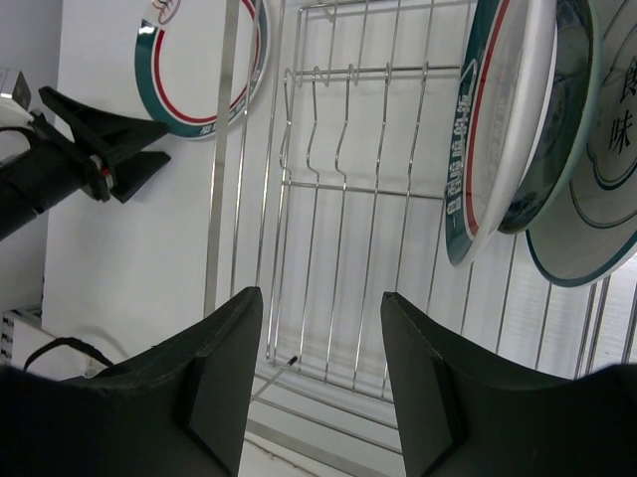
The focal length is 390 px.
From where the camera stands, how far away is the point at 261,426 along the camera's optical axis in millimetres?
338

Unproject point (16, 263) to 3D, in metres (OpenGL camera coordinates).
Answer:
(-0.546, -0.036, -0.682)

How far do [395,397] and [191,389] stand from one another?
0.067 m

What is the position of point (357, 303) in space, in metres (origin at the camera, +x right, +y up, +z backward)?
(0.032, -0.061, -0.395)

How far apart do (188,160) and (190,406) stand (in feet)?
1.498

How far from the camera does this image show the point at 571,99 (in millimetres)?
217

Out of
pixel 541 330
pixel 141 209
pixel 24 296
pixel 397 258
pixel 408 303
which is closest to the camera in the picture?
pixel 408 303

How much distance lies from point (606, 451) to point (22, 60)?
0.841 metres

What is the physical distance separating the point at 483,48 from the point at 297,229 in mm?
246

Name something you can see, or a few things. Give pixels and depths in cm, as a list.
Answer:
- rack (329, 188): 39.9 cm

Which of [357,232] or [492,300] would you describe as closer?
[492,300]

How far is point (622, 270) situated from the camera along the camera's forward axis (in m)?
0.300

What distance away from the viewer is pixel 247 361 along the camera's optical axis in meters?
0.119

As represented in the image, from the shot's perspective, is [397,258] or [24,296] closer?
[397,258]

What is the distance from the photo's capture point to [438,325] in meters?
0.105

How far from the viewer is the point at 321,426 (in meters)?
0.420

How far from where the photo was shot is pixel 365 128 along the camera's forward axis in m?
0.382

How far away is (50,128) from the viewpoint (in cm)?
39.1
